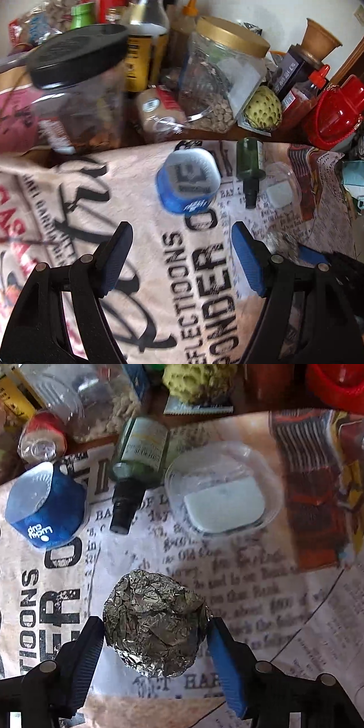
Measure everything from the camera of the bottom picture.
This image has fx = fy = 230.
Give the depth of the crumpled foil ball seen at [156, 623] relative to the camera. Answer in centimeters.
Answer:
10.6 cm.
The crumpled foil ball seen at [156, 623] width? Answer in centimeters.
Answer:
5.5 cm.
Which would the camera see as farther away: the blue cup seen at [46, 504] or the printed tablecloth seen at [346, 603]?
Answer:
The blue cup.
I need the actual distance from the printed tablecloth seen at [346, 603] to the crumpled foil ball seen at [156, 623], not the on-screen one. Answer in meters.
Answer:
0.122 m.
